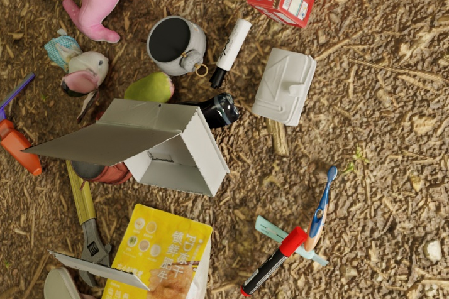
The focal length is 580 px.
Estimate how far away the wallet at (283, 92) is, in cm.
91.4
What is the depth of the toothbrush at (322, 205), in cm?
86.5
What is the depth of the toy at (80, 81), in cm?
111.8
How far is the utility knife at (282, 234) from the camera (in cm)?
88.6
